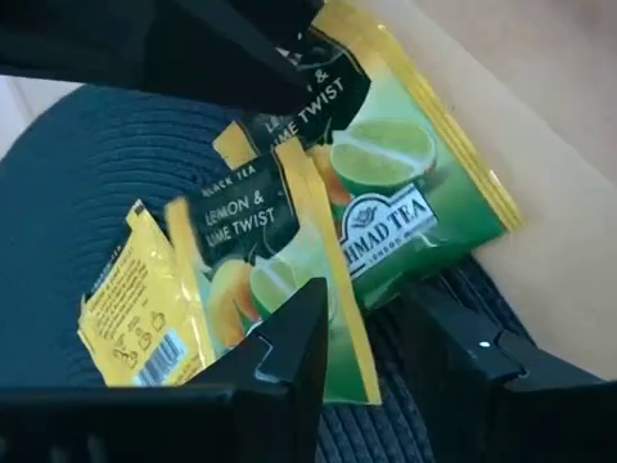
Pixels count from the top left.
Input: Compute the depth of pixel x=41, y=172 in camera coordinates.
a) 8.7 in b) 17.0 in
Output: a
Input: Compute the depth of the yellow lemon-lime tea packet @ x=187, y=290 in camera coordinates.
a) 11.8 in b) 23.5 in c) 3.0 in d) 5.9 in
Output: d
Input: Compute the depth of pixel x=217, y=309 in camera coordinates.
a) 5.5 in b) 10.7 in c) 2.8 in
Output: a
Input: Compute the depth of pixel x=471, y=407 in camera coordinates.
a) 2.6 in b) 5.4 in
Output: a
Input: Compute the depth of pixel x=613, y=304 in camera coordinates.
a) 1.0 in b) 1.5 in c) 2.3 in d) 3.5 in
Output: d
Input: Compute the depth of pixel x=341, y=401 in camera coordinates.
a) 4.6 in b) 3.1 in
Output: a
